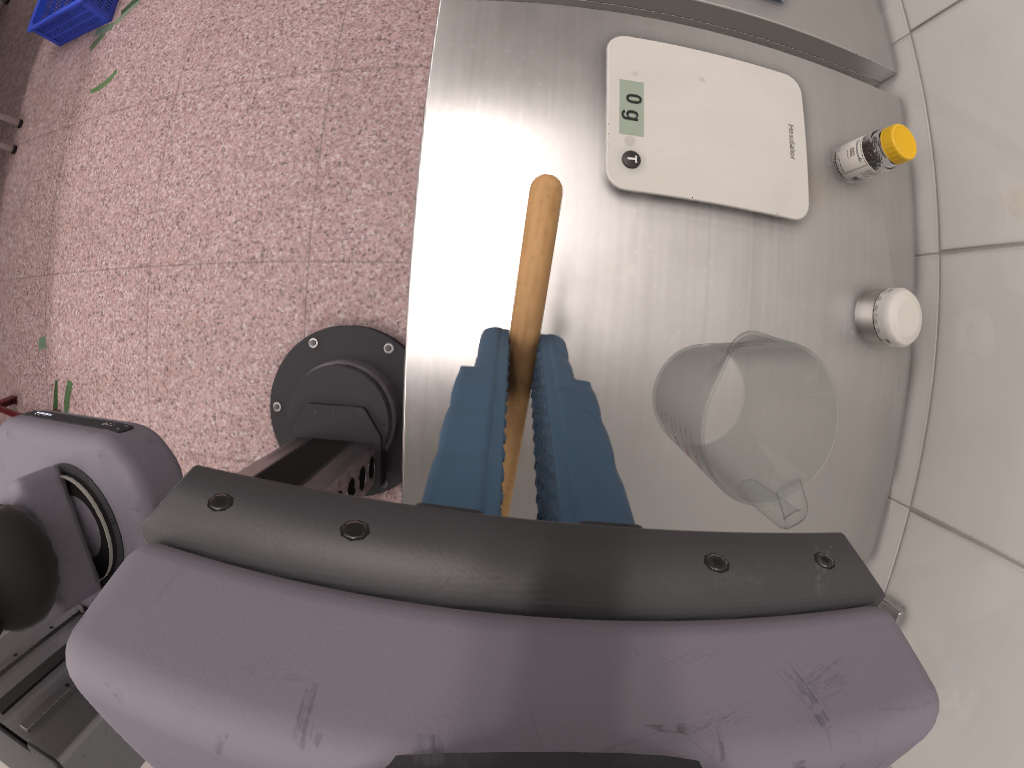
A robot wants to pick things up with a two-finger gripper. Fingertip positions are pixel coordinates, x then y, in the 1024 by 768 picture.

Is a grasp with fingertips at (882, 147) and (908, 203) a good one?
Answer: No

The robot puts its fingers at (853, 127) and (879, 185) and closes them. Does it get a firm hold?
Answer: No

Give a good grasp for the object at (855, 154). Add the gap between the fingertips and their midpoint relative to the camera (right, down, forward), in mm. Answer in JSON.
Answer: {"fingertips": [[870, 121], [896, 178]], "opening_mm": 62, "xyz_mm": [373, -235, 353]}

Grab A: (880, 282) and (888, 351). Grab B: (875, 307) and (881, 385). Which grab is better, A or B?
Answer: A

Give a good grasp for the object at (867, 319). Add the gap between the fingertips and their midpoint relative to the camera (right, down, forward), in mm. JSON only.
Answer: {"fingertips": [[886, 280], [887, 354]], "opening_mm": 80, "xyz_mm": [403, -71, 415]}

